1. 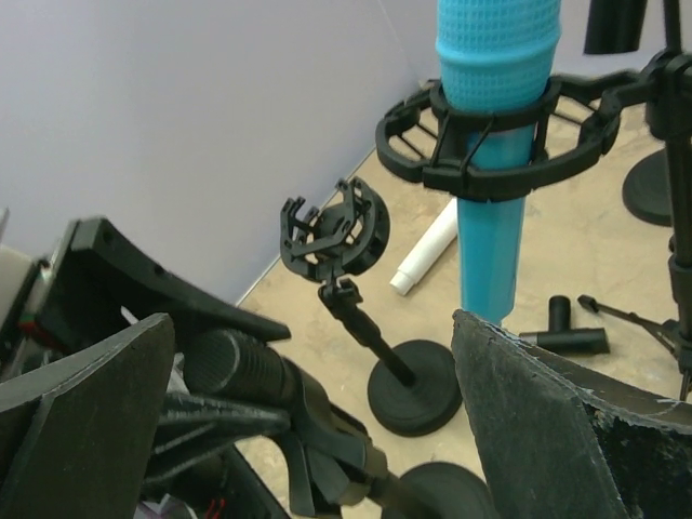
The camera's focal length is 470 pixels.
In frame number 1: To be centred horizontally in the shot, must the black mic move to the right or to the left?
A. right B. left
B

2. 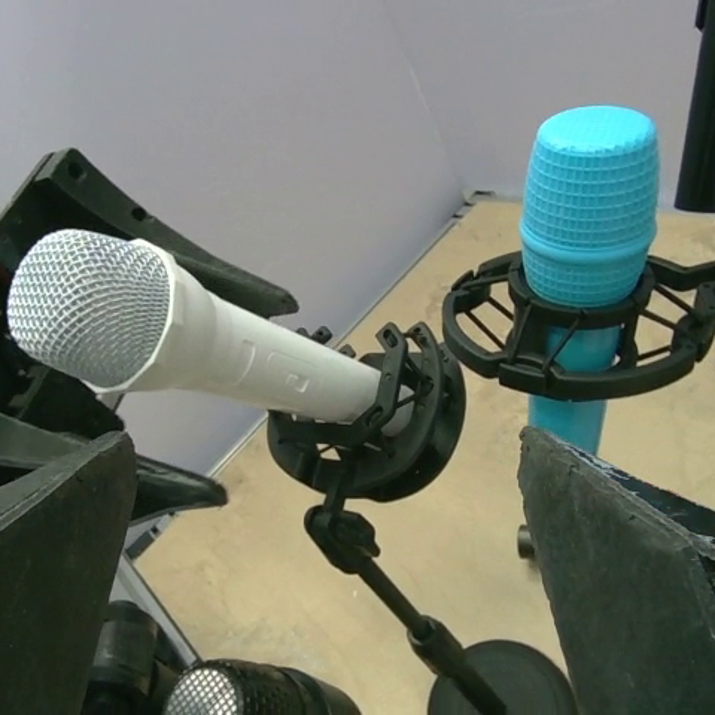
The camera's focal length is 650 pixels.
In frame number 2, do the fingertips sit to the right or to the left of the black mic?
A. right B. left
A

